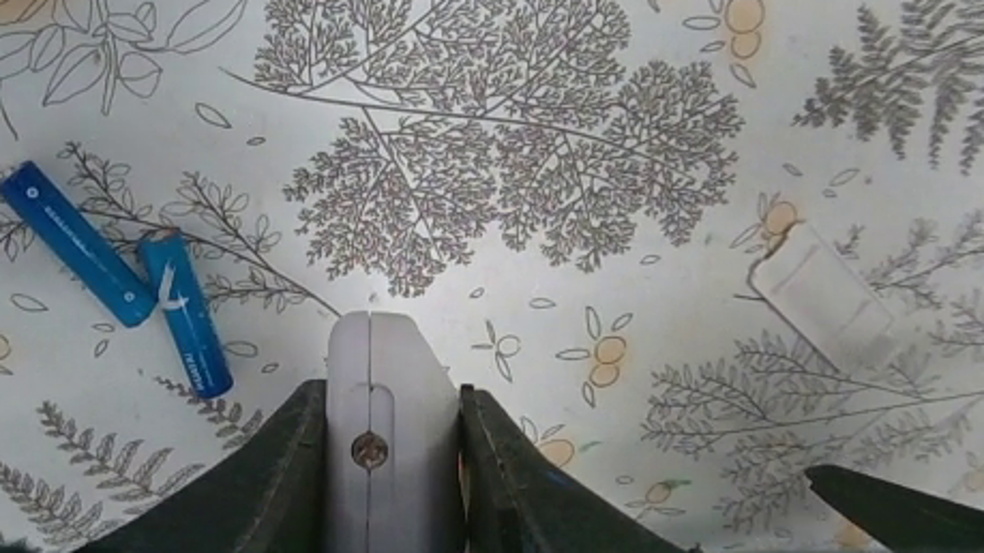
is the small white battery cover near (804, 281) over 0.05 meters wide
(Y/N)
N

